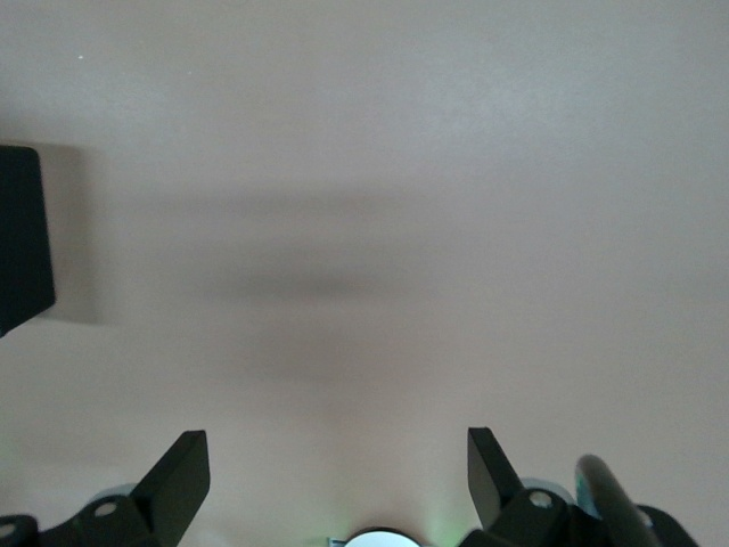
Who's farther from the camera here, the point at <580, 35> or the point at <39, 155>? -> the point at <39, 155>
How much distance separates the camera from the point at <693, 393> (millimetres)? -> about 572 millimetres
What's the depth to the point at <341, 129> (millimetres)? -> about 524 millimetres
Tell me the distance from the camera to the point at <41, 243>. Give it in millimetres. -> about 584 millimetres
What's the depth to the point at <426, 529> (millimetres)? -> about 679 millimetres
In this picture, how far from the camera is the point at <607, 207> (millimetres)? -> about 519 millimetres
